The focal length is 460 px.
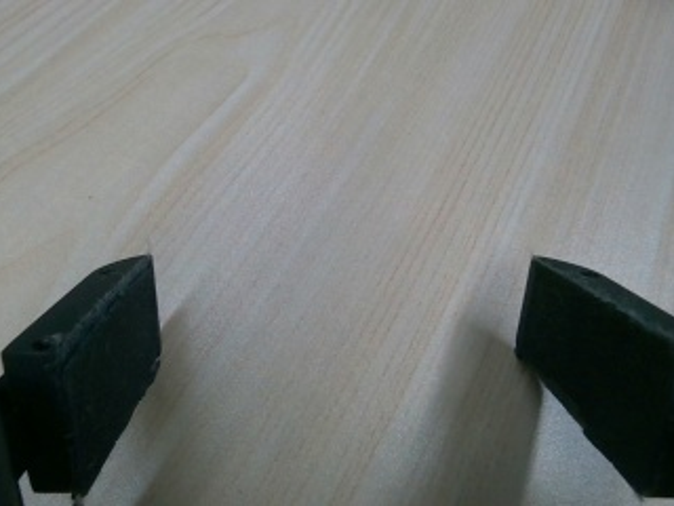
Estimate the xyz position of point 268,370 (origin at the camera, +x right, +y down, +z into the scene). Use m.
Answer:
(-0.015, 0.026, 0.100)

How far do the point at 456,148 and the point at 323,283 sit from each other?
0.189 ft

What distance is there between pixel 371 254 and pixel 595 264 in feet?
0.18

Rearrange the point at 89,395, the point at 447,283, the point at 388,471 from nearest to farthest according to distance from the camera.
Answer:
1. the point at 89,395
2. the point at 388,471
3. the point at 447,283

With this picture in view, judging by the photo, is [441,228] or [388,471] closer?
[388,471]

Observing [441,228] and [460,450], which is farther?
[441,228]

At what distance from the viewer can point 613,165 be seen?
0.14 m

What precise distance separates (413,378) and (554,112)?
95mm

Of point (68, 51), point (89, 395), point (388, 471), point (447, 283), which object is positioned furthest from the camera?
point (68, 51)

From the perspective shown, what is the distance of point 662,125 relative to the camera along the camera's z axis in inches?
5.67

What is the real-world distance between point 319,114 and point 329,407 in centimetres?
8.4

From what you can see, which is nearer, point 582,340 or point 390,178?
point 582,340

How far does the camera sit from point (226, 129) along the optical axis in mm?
131

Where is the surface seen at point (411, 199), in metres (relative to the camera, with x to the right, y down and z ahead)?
(0.020, -0.014, 0.125)

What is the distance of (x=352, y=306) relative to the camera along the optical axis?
10.9cm

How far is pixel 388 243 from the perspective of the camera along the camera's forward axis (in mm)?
118

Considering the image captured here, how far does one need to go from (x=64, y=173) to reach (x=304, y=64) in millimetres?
80

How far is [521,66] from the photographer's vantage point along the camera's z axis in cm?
15.3

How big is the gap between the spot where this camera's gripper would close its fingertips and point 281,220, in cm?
2.2

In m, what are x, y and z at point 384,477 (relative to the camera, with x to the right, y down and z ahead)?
(0.009, 0.045, 0.093)

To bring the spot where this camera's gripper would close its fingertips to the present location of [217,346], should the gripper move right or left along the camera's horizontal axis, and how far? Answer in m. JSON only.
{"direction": "left", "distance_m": 0.027}

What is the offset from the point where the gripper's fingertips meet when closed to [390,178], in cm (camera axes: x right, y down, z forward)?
(1.4, -2.8, 1.3)

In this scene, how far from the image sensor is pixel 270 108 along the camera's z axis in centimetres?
13.6

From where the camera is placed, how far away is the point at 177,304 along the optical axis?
105mm

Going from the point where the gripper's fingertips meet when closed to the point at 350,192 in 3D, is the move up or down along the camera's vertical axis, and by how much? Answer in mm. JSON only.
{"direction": "up", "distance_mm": 24}

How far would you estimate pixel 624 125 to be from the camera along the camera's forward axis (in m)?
0.14

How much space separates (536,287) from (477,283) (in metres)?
0.03
